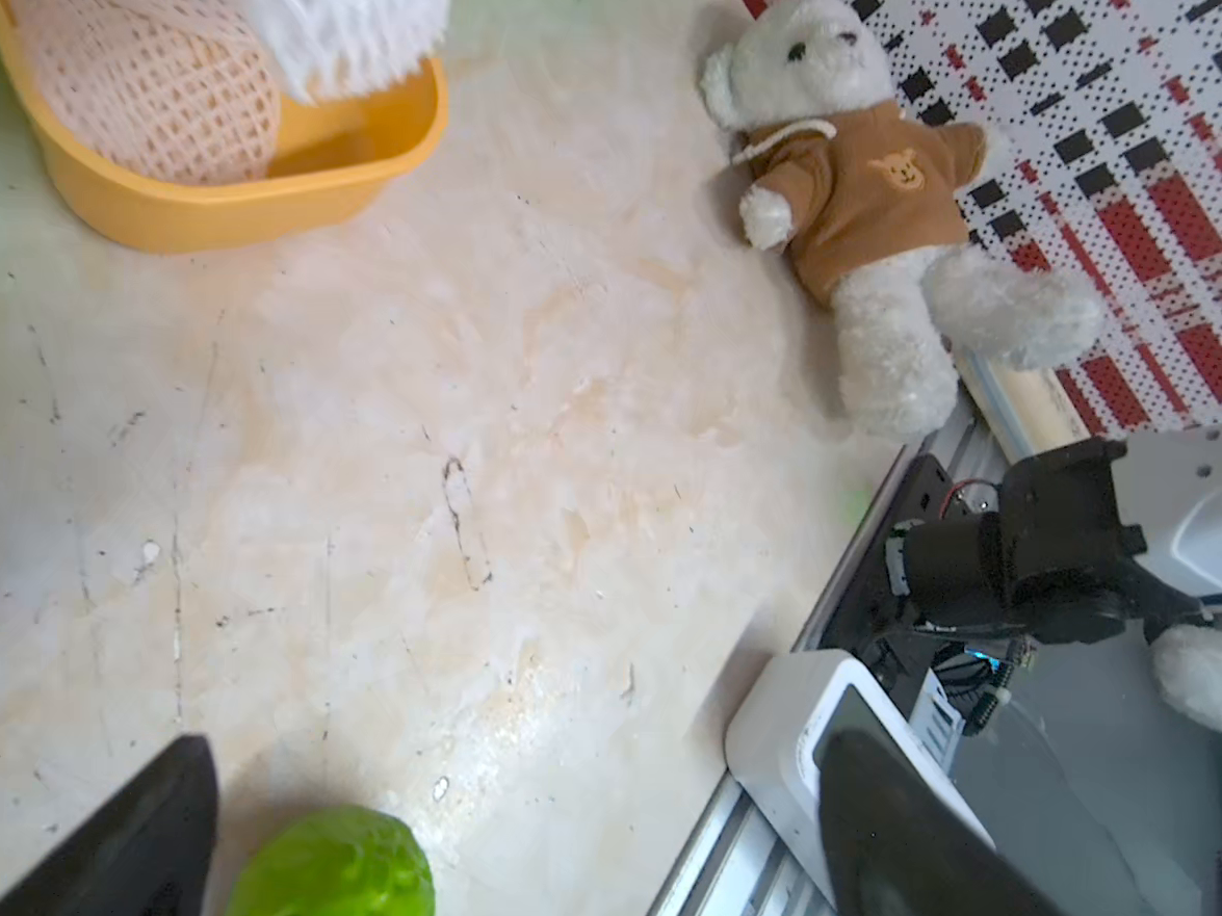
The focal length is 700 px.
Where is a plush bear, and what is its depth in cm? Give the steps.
Pixel: (856, 172)
Endpoints: (772, 7), (969, 349)
Apparent size = √((969 - 772)² + (349 - 7)²) = 395 px
Real size ≈ 27.0 cm
Distance = focal length · real size / apparent size = 700 · 27.0 / 395 = 47.8 cm
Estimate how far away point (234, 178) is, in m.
0.290
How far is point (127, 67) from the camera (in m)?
0.279
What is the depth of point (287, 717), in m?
0.262
